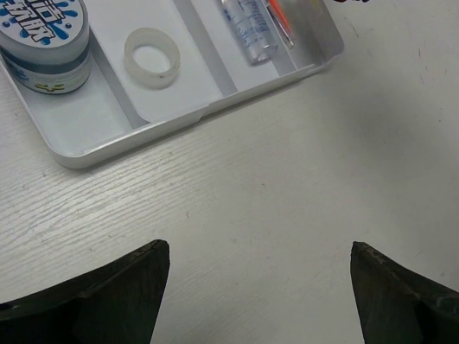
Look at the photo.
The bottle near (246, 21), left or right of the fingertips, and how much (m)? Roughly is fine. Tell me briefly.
Just about 0.02 metres left.

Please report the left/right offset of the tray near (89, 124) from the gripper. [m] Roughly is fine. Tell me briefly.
Best guess: 0.16 metres left.

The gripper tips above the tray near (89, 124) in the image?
No.

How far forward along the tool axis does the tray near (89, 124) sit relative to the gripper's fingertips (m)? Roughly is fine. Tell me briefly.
Roughly 0.17 metres.

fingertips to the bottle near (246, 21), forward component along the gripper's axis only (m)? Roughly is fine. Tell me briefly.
The bottle near (246, 21): 0.31 metres.

